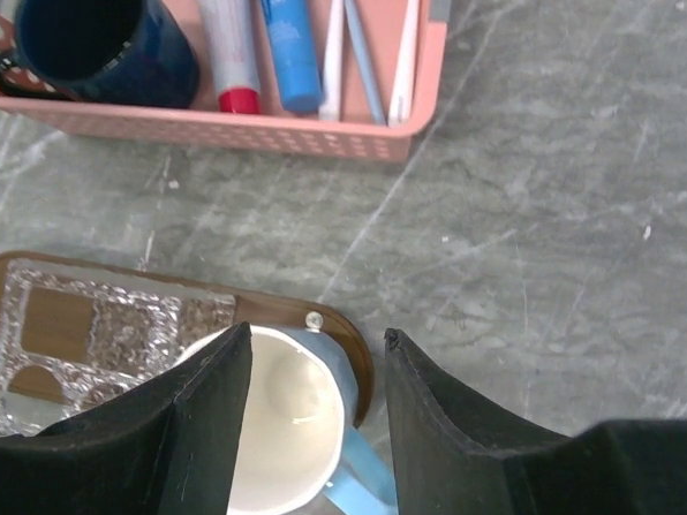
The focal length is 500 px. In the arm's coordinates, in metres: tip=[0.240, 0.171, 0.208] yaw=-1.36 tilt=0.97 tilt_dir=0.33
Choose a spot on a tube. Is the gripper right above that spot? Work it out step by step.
Tube: at (228, 28)
Where the gripper would land: (379, 326)
Error right in the picture ≈ -0.098 m
Error up in the picture ≈ 0.205 m
Picture right, in the arm's axes = (cos(yaw), sin(yaw)) = (cos(-1.36), sin(-1.36)) = (0.209, -0.978)
Picture up, in the arm's axes = (-sin(yaw), cos(yaw)) = (0.978, 0.209)
Move = error right × picture right + error up × picture up = -0.098 × (0.209, -0.978) + 0.205 × (0.978, 0.209) = (0.180, 0.139) m
Goal = tip + move = (0.240, 0.171) + (0.180, 0.139) = (0.420, 0.310) m
Length of the move = √(0.180² + 0.139²) = 0.227 m
Lined up (within 0.02 m)? 0.227 ≥ 0.02, so no
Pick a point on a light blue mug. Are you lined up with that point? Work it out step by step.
Light blue mug: at (289, 446)
Where the gripper would land: (379, 326)
Error right in the picture ≈ -0.040 m
Error up in the picture ≈ -0.063 m
Picture right, in the arm's axes = (cos(yaw), sin(yaw)) = (cos(-1.36), sin(-1.36)) = (0.209, -0.978)
Picture up, in the arm's axes = (-sin(yaw), cos(yaw)) = (0.978, 0.209)
Move = error right × picture right + error up × picture up = -0.040 × (0.209, -0.978) + (-0.063) × (0.978, 0.209) = (-0.070, 0.026) m
Goal = tip + move = (0.240, 0.171) + (-0.070, 0.026) = (0.170, 0.197) m
Length of the move = √((-0.070)² + 0.026²) = 0.075 m
Lined up (within 0.02 m)? 0.075 ≥ 0.02, so no
